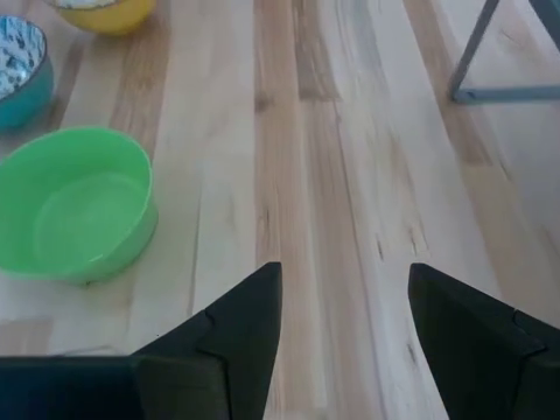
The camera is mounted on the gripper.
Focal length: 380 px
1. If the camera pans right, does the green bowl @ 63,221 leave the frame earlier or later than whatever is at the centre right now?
Earlier
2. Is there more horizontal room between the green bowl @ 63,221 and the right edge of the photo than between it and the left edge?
Yes
